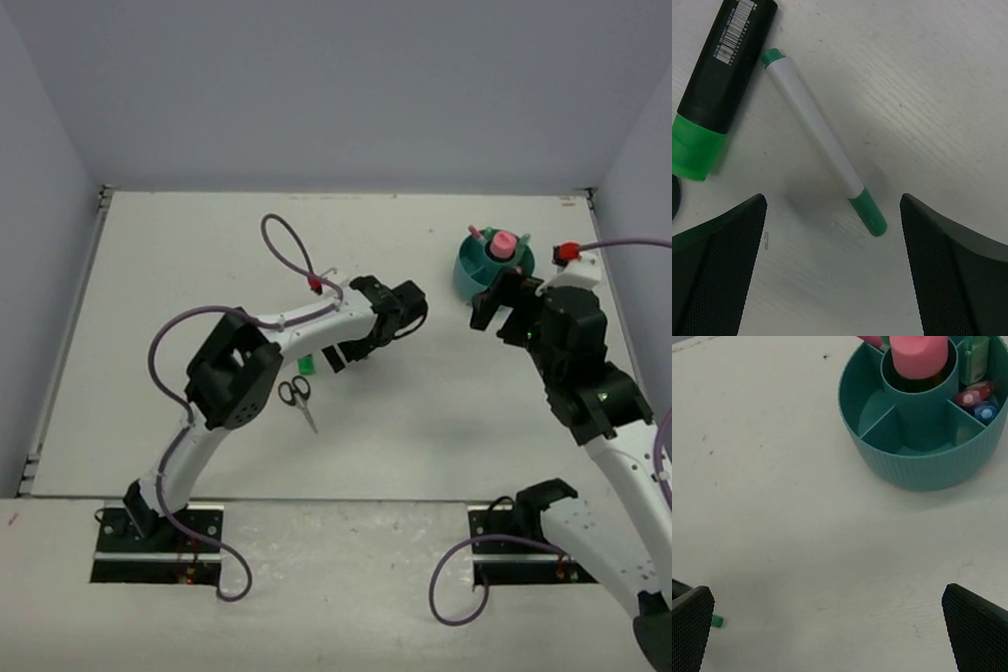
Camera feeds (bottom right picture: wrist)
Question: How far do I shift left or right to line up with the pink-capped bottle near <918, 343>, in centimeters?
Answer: right by 6.4 cm

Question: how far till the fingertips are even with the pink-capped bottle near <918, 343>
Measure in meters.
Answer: roughly 0.204 m

